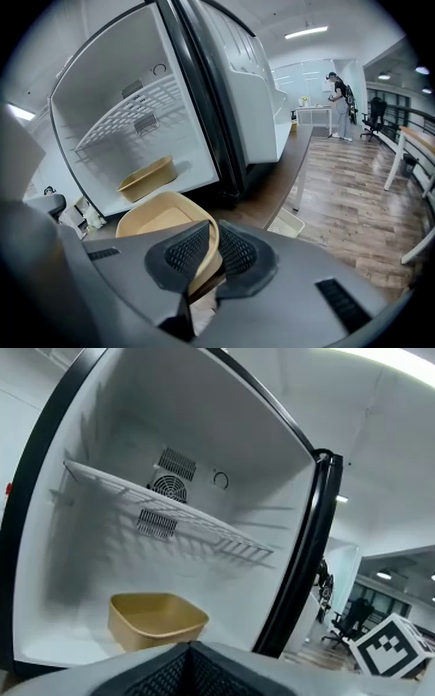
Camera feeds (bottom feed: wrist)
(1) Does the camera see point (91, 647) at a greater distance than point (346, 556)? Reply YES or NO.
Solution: NO
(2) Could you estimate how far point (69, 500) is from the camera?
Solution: 22.0cm
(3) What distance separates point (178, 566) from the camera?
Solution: 42.9cm
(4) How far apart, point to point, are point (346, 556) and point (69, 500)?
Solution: 552.6cm
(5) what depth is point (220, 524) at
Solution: 26.5cm
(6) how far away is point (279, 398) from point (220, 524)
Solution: 360.6cm
